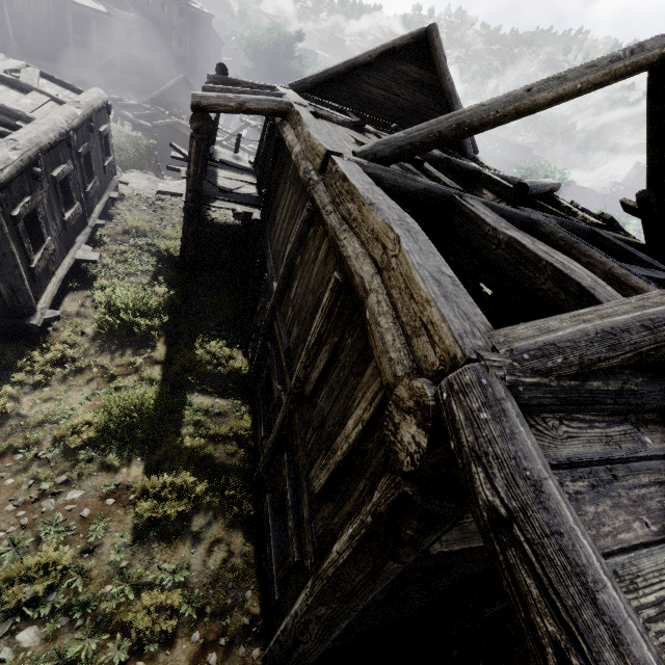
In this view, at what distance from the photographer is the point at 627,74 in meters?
5.27

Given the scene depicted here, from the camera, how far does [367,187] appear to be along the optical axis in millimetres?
4062

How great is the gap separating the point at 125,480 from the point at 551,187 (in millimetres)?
13922

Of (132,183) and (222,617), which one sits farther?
(132,183)

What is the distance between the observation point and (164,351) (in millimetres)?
8352

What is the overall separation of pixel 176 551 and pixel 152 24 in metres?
58.9

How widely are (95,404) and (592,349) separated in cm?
811

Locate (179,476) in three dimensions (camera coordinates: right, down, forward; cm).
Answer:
(-277, 261, 602)

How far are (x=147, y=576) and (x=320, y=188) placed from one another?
21.3 feet

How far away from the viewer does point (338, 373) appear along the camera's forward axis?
3.71m

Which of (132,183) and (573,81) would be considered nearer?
(573,81)

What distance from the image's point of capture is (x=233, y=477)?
6.27 meters

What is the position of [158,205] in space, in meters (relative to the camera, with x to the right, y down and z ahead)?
(-7.45, -5.45, 14.24)

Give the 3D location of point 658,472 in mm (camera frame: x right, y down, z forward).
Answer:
(2067, 887, 2109)

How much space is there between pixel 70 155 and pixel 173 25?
154 ft

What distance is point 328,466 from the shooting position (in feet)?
11.2

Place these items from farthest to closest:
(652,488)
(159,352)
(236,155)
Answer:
1. (236,155)
2. (159,352)
3. (652,488)

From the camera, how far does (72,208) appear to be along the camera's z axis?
9.31 meters

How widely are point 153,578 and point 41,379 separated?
460 cm

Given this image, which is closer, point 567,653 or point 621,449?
point 567,653

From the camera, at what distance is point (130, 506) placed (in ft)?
18.5

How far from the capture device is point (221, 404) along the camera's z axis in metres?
7.50

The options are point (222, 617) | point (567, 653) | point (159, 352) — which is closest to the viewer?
point (567, 653)
